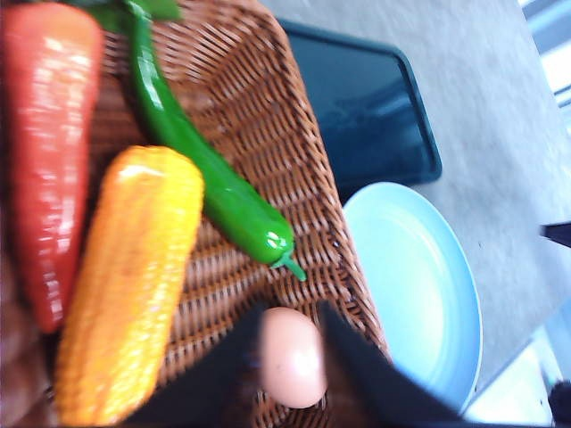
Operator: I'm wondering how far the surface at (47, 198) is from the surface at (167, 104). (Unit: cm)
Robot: Close to 8.2 cm.
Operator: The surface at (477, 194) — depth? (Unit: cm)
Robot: The surface at (477, 194) sits about 51.8 cm away.
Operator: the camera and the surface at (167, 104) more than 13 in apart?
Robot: No
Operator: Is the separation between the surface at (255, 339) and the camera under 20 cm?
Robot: Yes
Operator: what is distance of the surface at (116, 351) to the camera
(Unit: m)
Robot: Around 0.170 m.
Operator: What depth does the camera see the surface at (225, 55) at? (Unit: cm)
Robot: Estimated at 27.3 cm.
